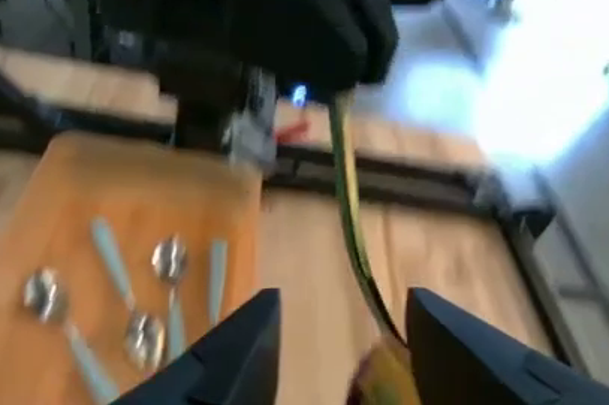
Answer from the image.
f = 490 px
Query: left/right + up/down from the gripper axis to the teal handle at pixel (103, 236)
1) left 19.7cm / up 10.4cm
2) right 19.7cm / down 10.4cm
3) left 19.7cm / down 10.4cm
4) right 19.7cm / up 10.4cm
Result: 3)
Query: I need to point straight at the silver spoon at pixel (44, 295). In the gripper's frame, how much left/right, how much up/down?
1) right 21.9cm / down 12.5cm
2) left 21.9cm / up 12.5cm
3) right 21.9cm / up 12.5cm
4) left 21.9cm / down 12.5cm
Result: 4)
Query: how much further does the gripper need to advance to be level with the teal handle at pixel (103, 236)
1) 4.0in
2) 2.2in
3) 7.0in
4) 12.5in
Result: 4)
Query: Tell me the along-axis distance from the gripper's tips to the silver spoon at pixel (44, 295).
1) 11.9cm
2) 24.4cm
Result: 2)
